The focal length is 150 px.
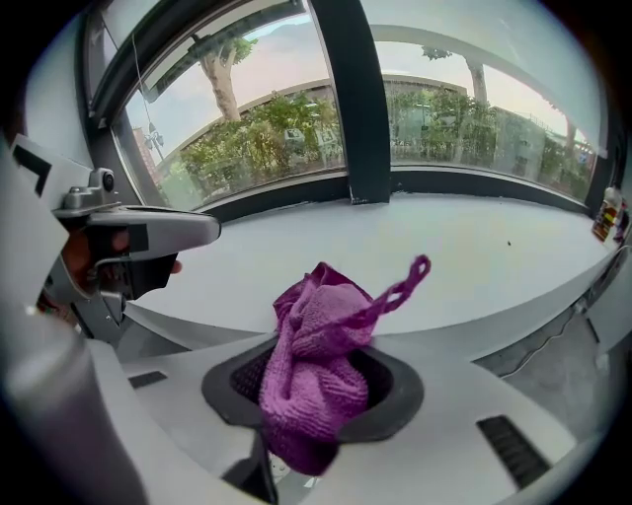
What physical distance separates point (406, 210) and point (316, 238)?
0.167 m

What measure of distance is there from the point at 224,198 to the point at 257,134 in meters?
0.216

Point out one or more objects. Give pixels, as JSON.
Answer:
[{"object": "dark upright window post", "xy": [359, 108]}, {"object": "crumpled purple cloth", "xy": [313, 340]}]

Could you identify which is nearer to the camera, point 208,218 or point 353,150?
point 208,218

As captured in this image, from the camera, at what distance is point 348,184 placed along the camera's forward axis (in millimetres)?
272

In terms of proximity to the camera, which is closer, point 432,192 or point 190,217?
point 190,217

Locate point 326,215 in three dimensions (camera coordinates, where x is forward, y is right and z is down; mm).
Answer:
(275, 20, -76)

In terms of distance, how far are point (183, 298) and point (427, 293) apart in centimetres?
32.2

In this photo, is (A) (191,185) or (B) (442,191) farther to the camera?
(A) (191,185)

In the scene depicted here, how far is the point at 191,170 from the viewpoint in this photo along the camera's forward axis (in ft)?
1.237

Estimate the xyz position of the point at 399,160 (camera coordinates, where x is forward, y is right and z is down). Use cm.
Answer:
(31.1, 21.0, -24.2)

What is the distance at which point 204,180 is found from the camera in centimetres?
40.1

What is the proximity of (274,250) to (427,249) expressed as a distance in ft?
0.696

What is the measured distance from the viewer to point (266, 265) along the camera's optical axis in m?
0.202

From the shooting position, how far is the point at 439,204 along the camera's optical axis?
23.1 centimetres

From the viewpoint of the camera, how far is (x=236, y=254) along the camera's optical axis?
24.1 centimetres

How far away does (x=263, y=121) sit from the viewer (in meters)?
0.293

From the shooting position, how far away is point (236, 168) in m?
0.376
